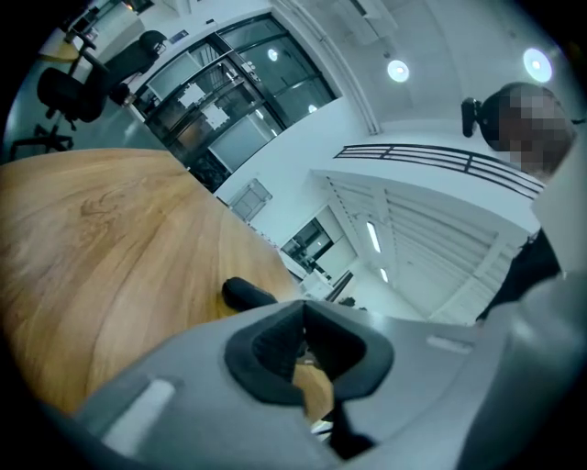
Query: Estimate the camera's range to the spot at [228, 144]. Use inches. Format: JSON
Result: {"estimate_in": 102}
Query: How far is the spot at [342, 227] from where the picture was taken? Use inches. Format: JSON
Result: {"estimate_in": 176}
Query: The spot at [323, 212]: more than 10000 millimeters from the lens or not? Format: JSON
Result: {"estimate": false}
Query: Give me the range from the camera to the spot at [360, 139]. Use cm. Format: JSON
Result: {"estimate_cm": 327}
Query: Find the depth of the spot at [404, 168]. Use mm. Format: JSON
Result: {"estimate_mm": 1525}
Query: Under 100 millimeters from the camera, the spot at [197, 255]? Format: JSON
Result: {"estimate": false}
